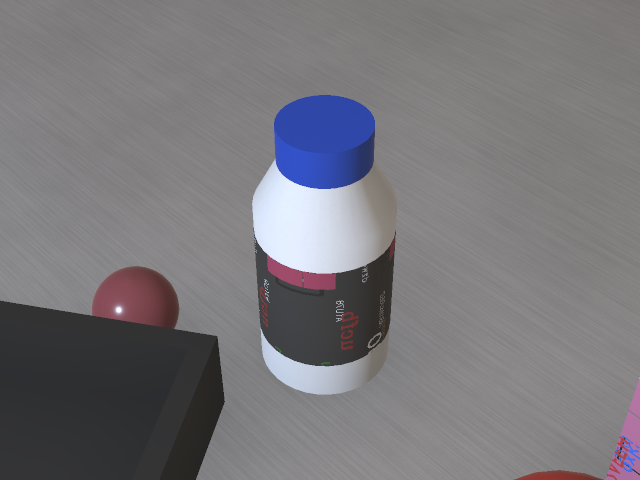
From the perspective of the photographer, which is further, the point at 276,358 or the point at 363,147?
the point at 276,358

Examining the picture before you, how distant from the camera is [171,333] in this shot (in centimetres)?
30.7

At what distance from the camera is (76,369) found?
1.056 feet

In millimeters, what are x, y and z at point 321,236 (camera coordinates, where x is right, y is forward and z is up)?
(0, 284, 1)

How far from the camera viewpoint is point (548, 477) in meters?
0.245

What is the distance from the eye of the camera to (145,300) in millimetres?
327

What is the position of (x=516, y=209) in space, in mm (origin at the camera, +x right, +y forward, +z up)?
(83, 404, 13)

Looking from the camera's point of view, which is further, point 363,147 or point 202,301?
point 202,301

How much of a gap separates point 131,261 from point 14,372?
0.070m

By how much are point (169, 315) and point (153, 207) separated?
0.086m

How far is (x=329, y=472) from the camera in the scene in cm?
30.7

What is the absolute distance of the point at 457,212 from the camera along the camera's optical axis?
0.403 m

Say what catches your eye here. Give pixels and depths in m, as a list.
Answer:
- ball (137, 298): 0.326 m

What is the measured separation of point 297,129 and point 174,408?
9.1cm

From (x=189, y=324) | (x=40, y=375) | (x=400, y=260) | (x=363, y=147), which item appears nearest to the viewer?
(x=363, y=147)

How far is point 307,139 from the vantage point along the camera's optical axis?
276 mm

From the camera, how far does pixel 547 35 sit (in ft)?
1.681

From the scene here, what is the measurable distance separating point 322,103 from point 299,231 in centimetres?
4.0
